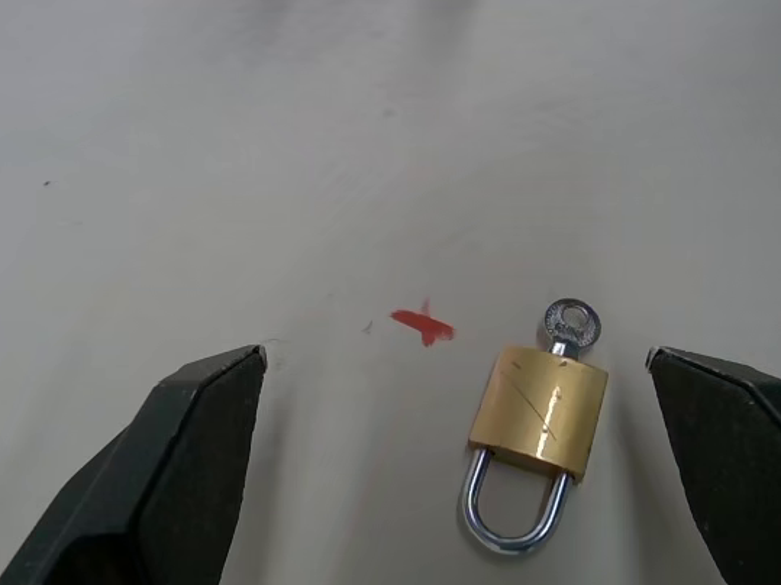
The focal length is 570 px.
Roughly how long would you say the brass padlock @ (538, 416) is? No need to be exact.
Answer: 5 centimeters
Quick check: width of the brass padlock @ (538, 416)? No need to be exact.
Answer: 2 centimeters
